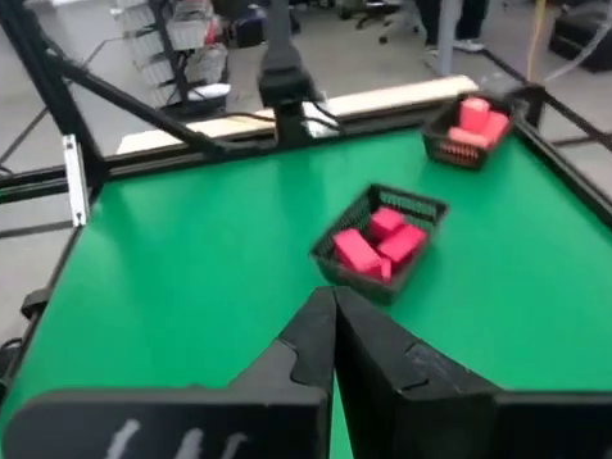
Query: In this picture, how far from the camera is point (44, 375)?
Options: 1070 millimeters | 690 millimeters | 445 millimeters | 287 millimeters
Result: 445 millimeters
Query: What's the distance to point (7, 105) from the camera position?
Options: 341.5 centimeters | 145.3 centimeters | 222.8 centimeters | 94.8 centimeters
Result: 341.5 centimeters
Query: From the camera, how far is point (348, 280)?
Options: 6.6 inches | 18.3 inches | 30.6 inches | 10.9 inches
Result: 18.3 inches
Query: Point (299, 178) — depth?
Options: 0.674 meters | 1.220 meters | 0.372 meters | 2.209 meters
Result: 0.674 meters
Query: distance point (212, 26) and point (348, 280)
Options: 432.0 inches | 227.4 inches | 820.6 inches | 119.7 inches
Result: 119.7 inches
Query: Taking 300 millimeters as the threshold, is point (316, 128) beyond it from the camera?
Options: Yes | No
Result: Yes
